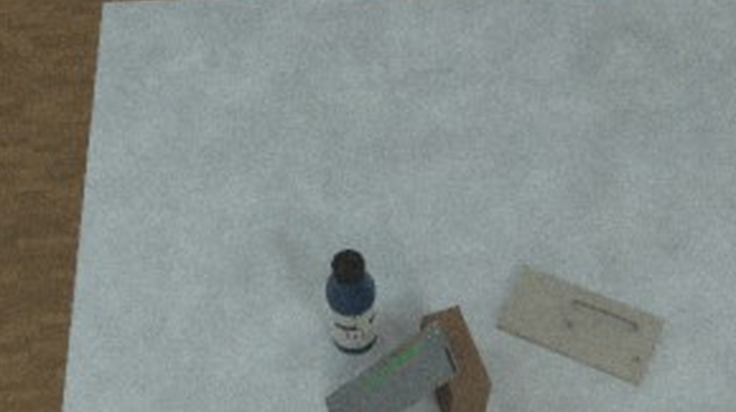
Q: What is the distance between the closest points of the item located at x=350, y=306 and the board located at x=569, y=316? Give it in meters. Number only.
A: 0.122
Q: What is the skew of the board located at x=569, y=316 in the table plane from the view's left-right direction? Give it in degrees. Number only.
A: 26
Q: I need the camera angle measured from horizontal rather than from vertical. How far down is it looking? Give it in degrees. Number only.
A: 56
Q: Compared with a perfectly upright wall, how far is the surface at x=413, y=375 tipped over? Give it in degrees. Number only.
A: 49
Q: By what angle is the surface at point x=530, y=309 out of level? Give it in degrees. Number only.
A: 0
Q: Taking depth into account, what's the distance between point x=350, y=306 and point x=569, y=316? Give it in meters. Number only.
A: 0.229
